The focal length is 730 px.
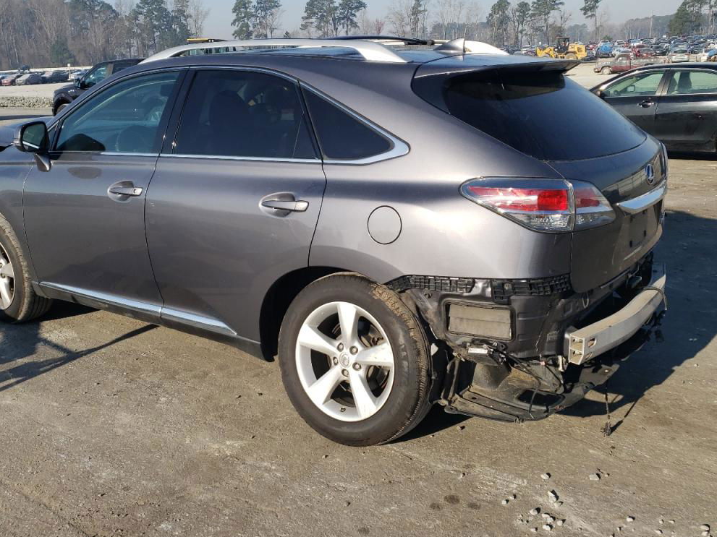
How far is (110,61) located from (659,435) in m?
23.9

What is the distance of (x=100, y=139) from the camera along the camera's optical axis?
436cm

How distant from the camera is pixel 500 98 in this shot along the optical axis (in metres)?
3.32

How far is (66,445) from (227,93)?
6.44ft

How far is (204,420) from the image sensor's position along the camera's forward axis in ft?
12.3

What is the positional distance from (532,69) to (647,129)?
8979 millimetres

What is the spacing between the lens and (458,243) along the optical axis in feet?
9.77

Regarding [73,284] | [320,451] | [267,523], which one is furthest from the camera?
[73,284]

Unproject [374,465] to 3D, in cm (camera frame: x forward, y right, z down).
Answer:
(334, 7, 89)

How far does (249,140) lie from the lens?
3699mm

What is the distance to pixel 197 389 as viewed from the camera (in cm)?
411

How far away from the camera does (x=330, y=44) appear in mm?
3900

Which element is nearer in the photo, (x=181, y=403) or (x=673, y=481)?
(x=673, y=481)

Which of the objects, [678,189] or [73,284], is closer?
[73,284]

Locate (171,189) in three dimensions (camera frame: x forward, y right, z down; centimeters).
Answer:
(384, -100, -42)

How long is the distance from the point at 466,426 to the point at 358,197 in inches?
52.0

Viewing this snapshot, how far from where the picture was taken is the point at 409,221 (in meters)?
3.07

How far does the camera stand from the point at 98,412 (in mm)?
3844

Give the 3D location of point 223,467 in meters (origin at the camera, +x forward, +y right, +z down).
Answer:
(3.31, -0.61, 0.90)

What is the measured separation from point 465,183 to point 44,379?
2784mm

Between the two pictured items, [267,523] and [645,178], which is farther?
[645,178]

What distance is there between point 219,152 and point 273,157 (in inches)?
14.5

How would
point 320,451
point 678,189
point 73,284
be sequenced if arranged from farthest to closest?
point 678,189 → point 73,284 → point 320,451
